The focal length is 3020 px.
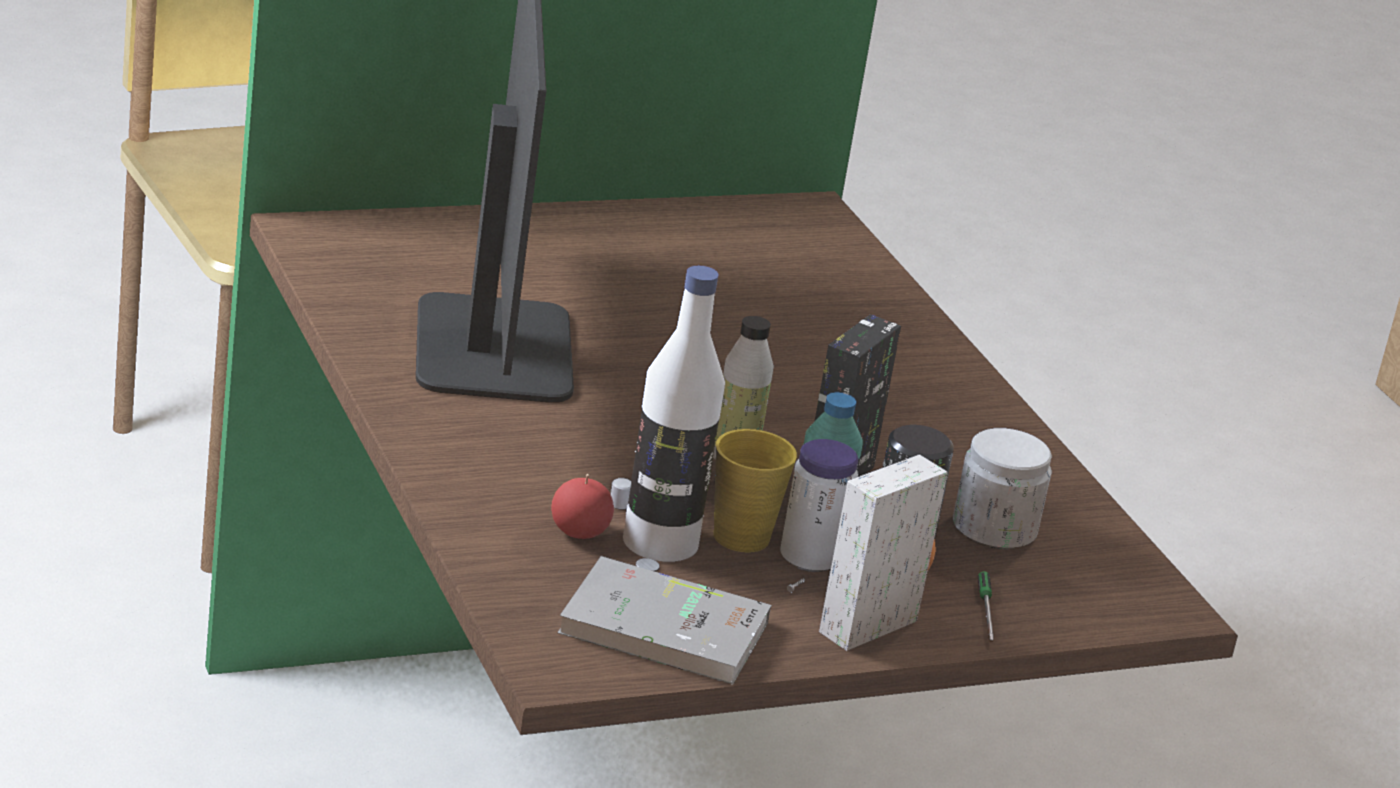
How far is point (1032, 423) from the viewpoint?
3345 millimetres

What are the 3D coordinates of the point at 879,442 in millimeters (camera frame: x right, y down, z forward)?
(194, 52, 3257)

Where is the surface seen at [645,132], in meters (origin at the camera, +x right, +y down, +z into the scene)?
(-0.066, -0.318, 3.672)

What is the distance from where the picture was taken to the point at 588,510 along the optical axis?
9.724 feet

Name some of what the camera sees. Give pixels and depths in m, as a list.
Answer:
- bottle (747, 379): 3.118 m
- box (882, 551): 2.852 m

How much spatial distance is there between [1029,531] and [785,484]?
27.6cm

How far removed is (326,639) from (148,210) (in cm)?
132.1

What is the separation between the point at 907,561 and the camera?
2890mm

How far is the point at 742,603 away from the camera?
114.01 inches

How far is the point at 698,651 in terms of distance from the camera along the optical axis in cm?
281.2

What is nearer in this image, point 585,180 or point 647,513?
point 647,513

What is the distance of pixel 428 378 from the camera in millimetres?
3221

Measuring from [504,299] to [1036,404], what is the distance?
5.976 ft

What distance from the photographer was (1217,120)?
596.7cm

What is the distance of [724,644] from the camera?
2.829m

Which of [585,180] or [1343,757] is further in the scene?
[1343,757]

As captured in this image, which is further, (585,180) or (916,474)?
(585,180)

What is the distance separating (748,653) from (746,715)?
1081 mm
